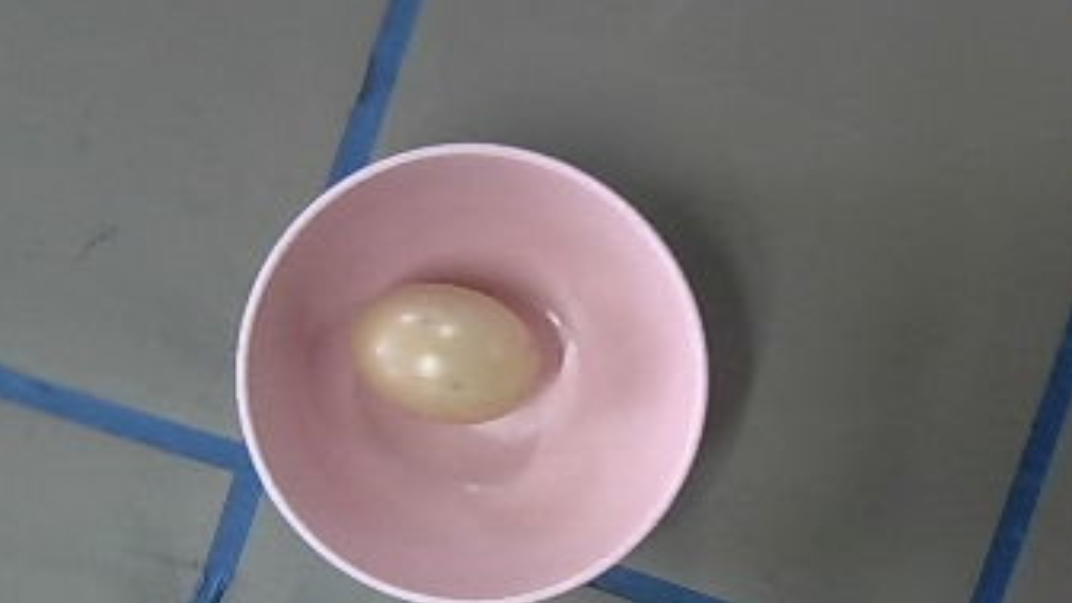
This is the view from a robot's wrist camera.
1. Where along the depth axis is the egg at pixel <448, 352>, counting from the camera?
46.9 centimeters
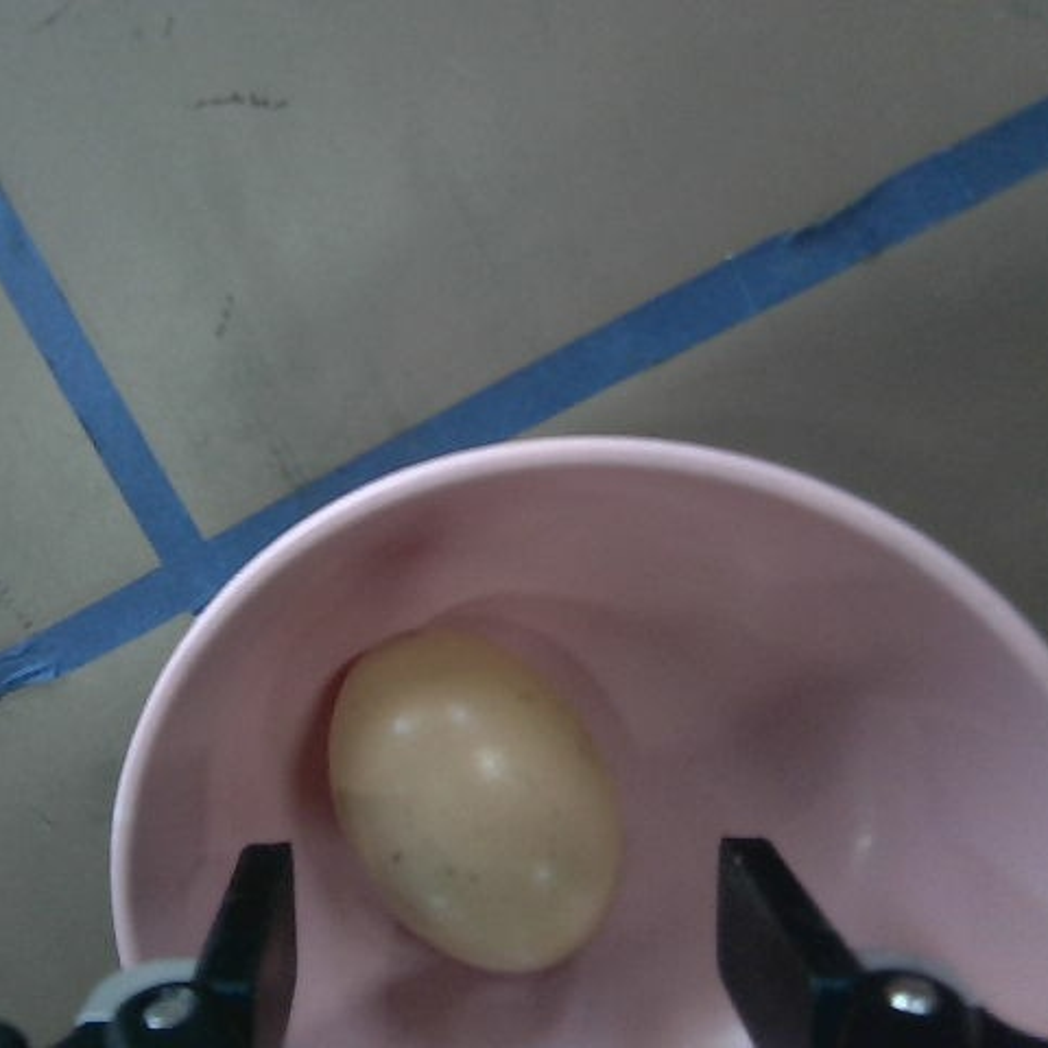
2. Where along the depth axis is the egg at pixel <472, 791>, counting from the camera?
15.7 centimeters
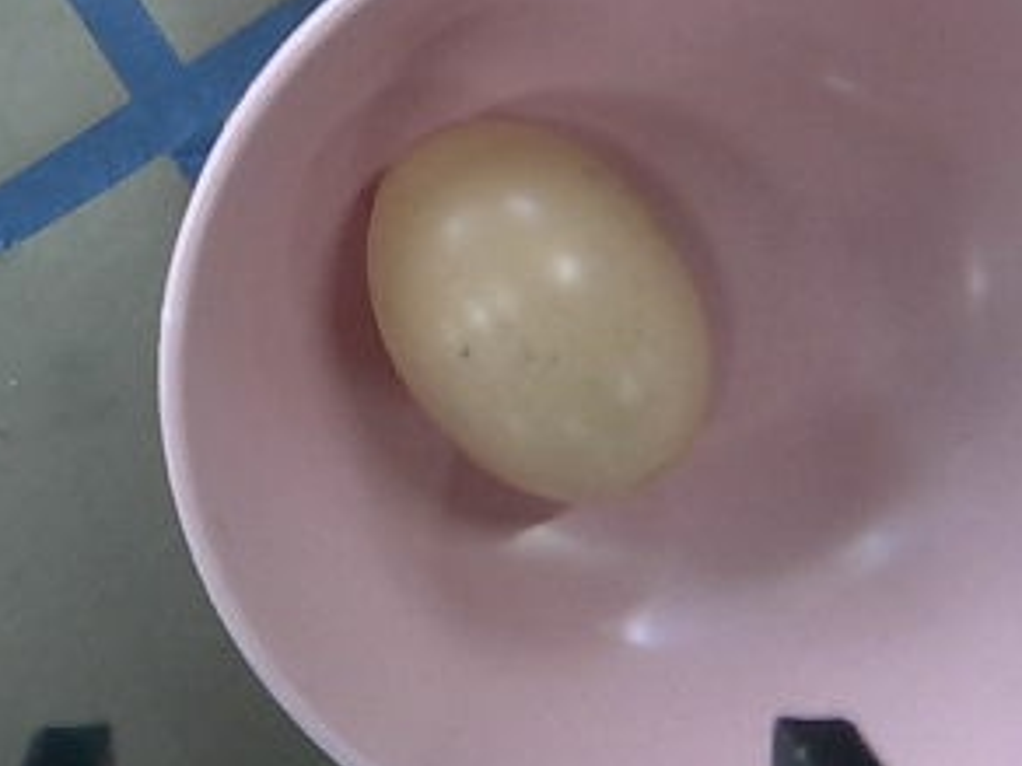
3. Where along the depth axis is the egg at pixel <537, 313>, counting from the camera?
22.6 centimeters
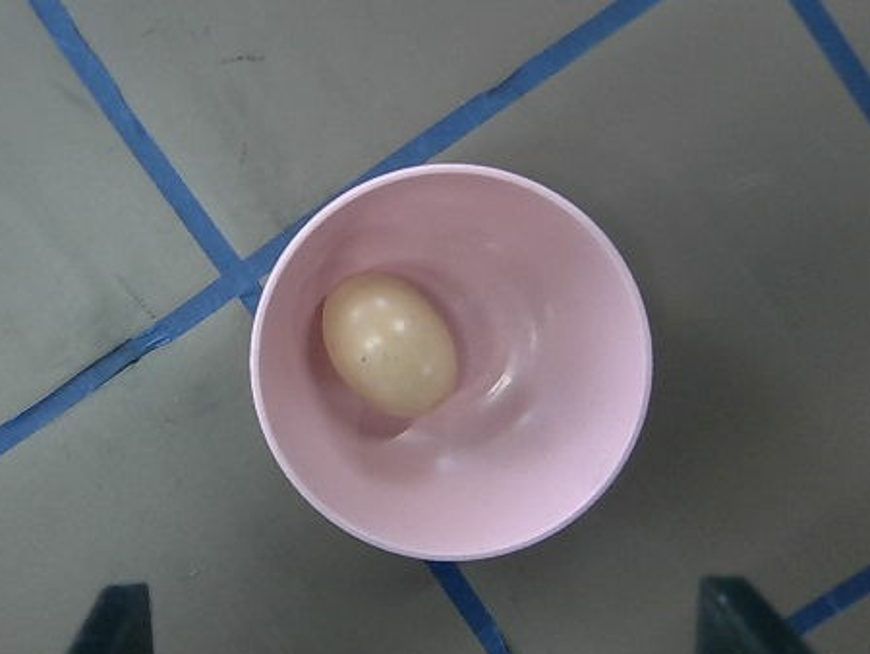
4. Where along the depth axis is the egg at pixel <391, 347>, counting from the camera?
32.8 centimeters
